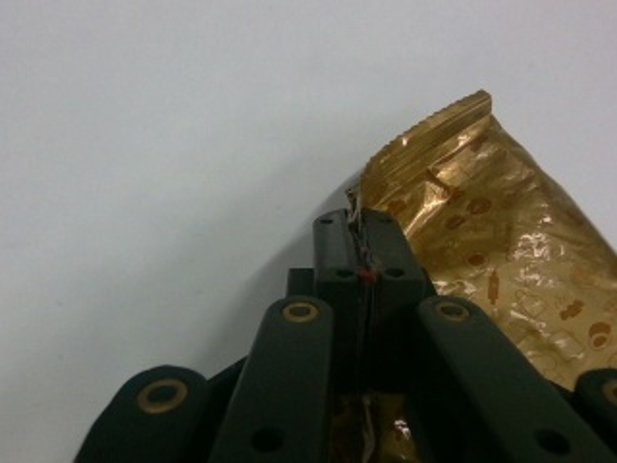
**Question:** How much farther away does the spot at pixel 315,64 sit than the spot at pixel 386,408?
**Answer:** approximately 6.5 cm

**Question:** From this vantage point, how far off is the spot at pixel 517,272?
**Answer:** approximately 9.0 cm

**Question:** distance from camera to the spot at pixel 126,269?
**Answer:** approximately 11.9 cm

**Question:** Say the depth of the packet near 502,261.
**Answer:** approximately 9.1 cm

